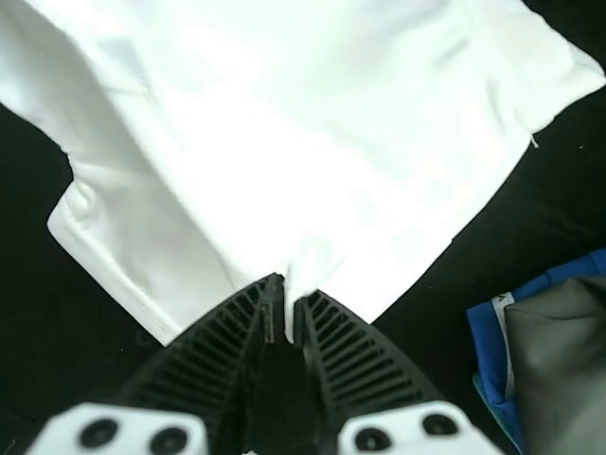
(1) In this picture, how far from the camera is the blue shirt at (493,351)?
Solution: Estimated at 22.6 cm.
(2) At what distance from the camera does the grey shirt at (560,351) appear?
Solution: Looks like 19.9 cm.
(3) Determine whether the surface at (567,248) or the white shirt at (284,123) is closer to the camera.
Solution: That would be the white shirt at (284,123).
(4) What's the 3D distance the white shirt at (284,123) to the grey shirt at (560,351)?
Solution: The distance is about 16.4 cm.
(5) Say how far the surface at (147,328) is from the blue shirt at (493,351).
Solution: Roughly 18.3 cm in a straight line.
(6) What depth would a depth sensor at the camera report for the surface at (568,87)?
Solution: It's about 19.4 cm away.
